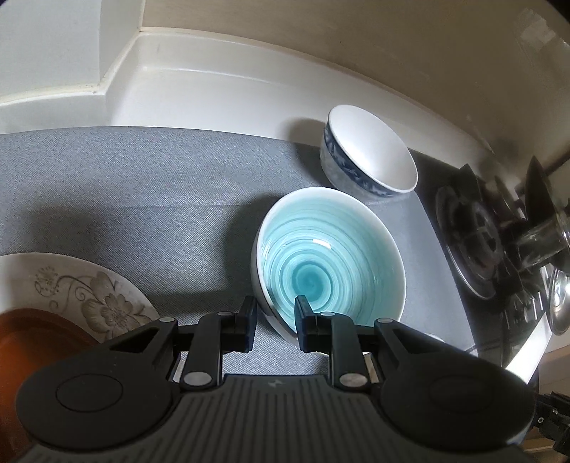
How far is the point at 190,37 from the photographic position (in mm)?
245

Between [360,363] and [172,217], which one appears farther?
[172,217]

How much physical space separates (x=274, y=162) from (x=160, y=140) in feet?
0.367

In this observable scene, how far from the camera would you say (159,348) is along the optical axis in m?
0.070

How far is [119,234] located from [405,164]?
29.3 cm

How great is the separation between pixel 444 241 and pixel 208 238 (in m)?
0.314

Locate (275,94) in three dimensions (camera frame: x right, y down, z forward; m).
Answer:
(-0.003, -0.198, 0.323)

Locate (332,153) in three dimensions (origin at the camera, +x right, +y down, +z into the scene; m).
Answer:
(0.050, -0.080, 0.232)

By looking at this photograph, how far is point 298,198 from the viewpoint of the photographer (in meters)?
0.171

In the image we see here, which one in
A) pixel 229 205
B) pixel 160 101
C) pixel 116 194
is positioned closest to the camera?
pixel 116 194

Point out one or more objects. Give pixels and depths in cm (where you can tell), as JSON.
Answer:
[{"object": "brown dish", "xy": [32, 342]}, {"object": "floral plate", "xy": [71, 285], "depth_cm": 11.9}, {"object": "turquoise spiral bowl", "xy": [331, 260], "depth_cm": 19.7}, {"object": "grey mat", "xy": [143, 185], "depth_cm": 19.0}]

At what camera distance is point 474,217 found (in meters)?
0.320

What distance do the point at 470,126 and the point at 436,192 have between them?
30.3 centimetres

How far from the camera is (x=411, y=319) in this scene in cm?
23.6

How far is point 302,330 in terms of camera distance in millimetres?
104

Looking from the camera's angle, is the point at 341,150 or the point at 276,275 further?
the point at 341,150

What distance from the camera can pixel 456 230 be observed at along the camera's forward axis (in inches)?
13.17

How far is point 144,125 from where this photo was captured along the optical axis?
0.728 feet
